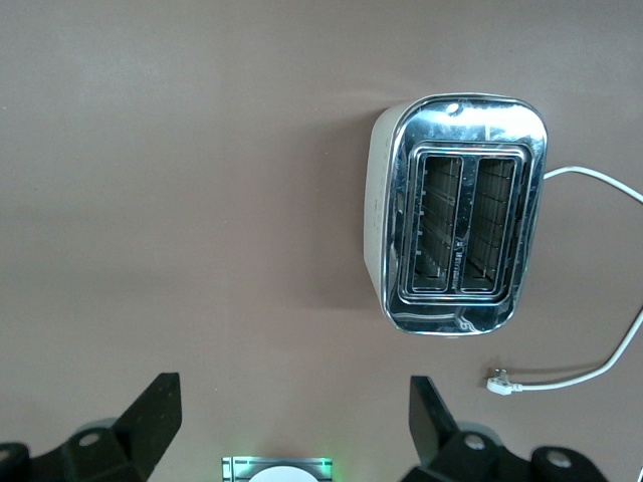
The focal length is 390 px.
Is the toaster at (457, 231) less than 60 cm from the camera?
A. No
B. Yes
B. Yes
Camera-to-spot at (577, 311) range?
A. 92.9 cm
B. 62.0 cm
B. 62.0 cm
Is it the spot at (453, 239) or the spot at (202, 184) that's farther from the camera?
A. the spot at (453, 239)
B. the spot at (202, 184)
B. the spot at (202, 184)
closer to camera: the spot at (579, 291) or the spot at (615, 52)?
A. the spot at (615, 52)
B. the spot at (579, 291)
A. the spot at (615, 52)
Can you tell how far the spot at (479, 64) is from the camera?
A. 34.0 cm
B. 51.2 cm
B. 51.2 cm
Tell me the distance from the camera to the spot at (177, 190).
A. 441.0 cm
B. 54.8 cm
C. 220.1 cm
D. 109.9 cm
B. 54.8 cm
